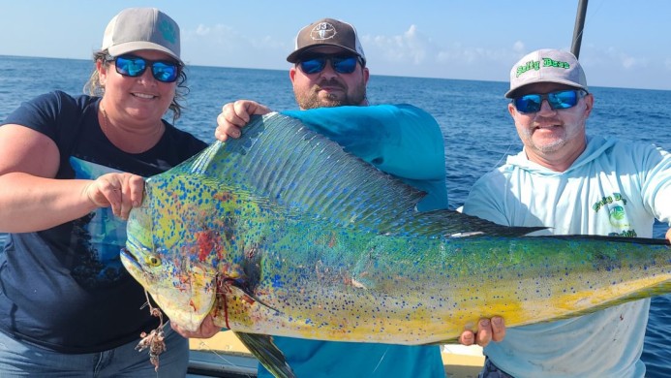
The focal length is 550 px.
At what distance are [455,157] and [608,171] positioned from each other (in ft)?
49.7

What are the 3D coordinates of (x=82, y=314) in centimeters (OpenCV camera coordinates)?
(-113, 56, 245)

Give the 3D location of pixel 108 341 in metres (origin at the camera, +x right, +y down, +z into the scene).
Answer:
(-1.03, 0.70, 2.51)

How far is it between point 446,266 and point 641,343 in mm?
1368

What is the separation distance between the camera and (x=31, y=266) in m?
2.48

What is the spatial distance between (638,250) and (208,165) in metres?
1.56

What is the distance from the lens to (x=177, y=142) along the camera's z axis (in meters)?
2.74

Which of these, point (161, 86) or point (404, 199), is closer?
point (404, 199)

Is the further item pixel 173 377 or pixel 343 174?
pixel 173 377

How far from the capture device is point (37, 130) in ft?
7.39

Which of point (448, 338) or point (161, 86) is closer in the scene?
point (448, 338)

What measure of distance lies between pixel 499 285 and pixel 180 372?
5.58 ft

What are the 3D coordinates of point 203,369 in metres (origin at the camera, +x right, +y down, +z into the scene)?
(-0.86, 1.18, 3.60)

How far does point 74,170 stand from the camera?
8.00ft

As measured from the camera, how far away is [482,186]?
108 inches

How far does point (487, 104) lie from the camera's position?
180ft

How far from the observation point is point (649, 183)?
2.48 meters

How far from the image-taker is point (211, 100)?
136 ft

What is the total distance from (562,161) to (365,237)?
132 centimetres

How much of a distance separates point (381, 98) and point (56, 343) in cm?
5541

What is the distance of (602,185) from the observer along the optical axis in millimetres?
2586
